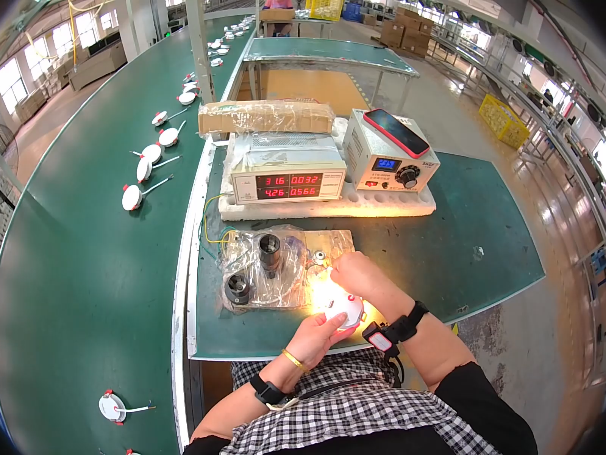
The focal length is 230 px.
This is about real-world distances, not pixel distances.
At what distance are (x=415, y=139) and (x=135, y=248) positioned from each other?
2.448 ft

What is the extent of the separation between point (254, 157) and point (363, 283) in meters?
0.292

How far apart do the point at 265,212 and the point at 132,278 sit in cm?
37.3

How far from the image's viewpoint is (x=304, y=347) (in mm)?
337

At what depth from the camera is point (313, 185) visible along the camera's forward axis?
44.4cm

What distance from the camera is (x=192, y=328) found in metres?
0.389

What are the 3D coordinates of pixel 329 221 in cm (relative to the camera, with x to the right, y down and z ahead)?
(6.3, -1.3, 54.8)

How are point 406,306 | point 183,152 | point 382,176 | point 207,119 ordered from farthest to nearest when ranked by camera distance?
point 183,152, point 382,176, point 207,119, point 406,306

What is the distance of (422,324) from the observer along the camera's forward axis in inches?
11.36

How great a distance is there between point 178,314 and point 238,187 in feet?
0.947

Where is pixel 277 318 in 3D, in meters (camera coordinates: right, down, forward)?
(-0.049, 0.176, 0.425)

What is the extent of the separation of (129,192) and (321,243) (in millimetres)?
544

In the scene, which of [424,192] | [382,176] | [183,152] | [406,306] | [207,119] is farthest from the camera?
[183,152]

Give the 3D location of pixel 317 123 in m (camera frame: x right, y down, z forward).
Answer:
(0.033, -0.225, 0.471)

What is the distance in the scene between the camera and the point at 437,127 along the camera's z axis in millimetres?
2199

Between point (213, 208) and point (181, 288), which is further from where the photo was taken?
point (213, 208)

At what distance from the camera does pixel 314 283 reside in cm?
44.6

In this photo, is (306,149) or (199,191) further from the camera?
(199,191)

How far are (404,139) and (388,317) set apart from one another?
0.384 meters

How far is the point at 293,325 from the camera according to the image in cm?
42.4

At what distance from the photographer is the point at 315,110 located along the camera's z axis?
0.468 metres

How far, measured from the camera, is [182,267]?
463 millimetres

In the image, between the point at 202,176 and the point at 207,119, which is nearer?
the point at 207,119
